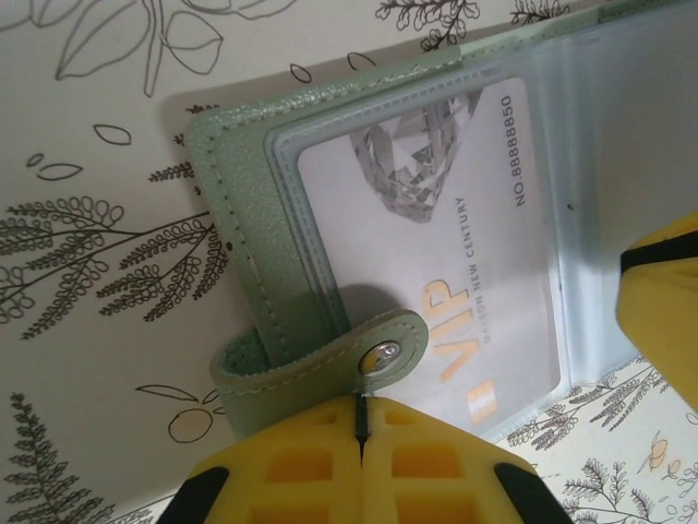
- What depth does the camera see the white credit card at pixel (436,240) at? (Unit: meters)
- approx. 0.092 m
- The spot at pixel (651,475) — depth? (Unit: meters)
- approx. 0.175 m
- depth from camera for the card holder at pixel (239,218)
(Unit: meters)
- approx. 0.077 m
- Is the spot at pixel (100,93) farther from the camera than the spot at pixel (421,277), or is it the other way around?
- the spot at pixel (421,277)
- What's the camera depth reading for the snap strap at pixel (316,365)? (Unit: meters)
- approx. 0.082 m
